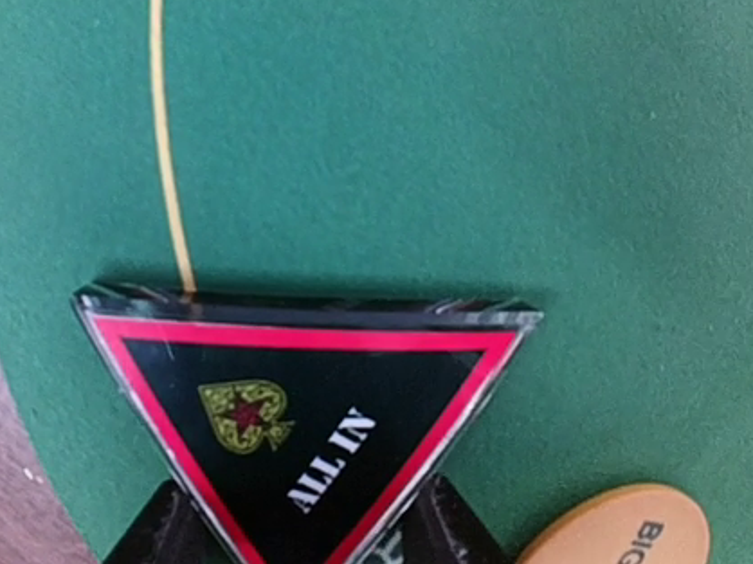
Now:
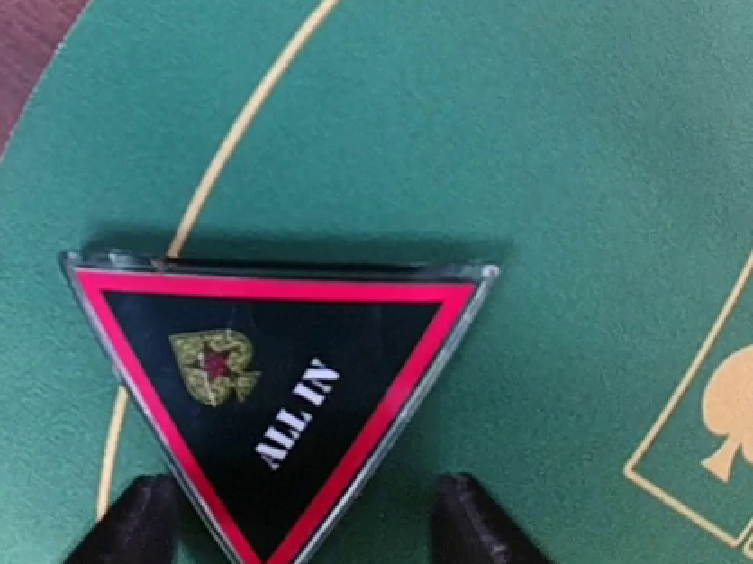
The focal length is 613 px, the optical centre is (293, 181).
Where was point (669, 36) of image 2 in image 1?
out of view
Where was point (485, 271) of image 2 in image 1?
moved
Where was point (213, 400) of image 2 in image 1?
moved
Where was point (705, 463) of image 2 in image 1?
out of view
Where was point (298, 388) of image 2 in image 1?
moved
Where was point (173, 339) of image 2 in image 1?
moved
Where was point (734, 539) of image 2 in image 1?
out of view
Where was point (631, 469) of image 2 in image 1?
out of view
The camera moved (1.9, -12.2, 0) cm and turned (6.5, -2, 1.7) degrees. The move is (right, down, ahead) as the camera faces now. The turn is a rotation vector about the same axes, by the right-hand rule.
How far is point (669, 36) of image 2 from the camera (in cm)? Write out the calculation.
Match in image 1: out of view, so can't triangulate
Depth ≈ 10.1 cm
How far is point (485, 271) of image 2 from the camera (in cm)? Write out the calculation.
Match in image 1: it moved, so can't triangulate
Depth ≈ 9.1 cm
